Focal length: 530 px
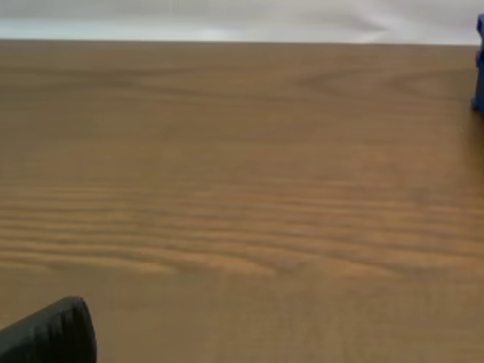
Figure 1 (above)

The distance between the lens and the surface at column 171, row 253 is 35.3 cm.
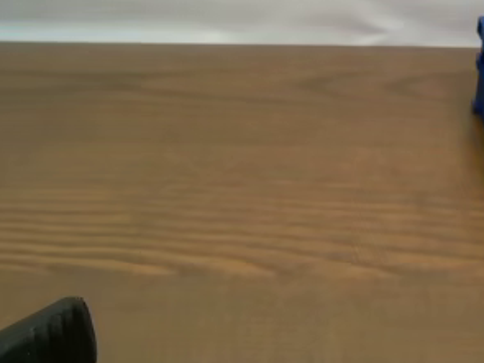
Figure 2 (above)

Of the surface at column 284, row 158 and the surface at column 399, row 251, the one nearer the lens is the surface at column 399, row 251.
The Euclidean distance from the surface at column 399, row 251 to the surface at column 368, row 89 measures 22.0 cm.
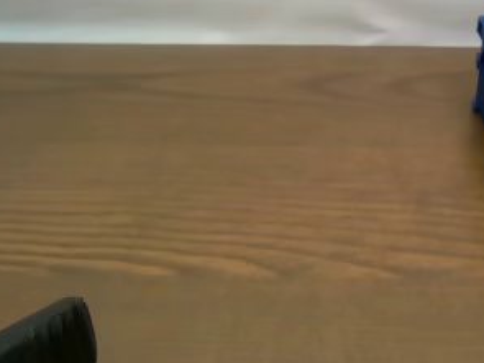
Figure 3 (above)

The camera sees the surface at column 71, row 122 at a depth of 50.3 cm.
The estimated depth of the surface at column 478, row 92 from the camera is 44.3 cm.
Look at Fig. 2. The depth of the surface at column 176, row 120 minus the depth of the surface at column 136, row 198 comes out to 8.3 cm.
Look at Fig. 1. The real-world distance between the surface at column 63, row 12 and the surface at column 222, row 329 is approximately 44.5 cm.
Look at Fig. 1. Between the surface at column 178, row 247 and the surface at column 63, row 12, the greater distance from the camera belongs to the surface at column 63, row 12.
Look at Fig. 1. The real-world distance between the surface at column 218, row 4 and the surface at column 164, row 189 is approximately 25.8 cm.
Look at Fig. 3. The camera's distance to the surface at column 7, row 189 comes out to 43.1 cm.
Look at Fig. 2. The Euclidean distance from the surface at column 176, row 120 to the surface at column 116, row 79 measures 11.4 cm.
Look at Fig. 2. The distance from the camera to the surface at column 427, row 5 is 52.8 cm.
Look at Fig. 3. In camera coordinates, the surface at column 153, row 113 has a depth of 50.4 cm.
